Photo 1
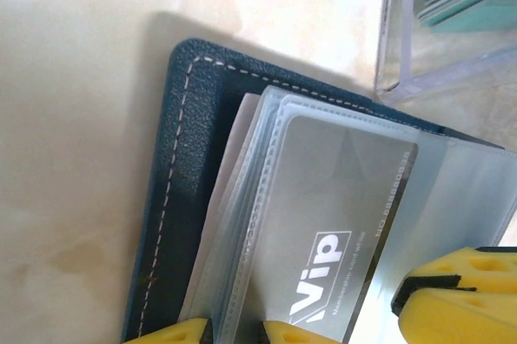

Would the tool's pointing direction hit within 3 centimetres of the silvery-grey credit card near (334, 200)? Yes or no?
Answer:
no
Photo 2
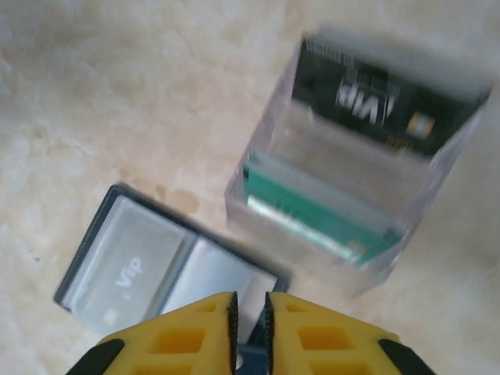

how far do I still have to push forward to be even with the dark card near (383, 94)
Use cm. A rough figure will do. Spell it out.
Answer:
ten centimetres
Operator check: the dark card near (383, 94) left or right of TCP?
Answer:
right
